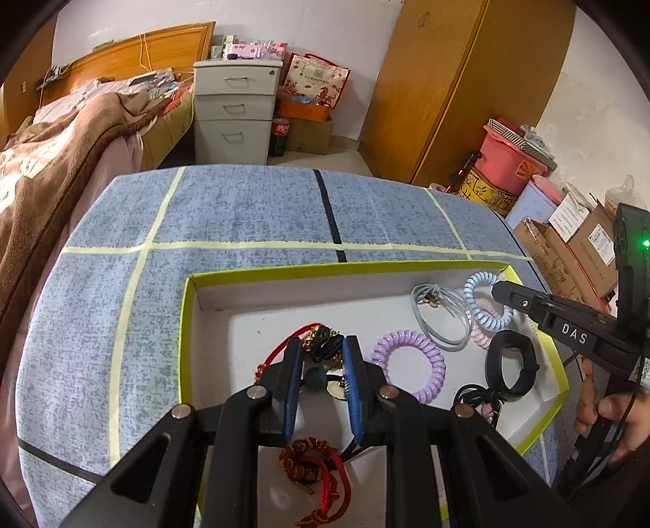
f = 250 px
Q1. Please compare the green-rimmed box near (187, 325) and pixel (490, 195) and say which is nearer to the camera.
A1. The green-rimmed box near (187, 325)

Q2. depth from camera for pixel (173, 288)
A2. 14.5 cm

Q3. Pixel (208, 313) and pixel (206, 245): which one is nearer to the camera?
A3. Pixel (208, 313)

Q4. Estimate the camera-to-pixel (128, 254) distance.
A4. 15.1 cm

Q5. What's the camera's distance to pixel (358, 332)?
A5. 15.6 cm

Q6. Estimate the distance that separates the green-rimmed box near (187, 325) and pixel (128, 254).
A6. 10.3 cm

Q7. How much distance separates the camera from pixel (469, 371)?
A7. 15.3 cm

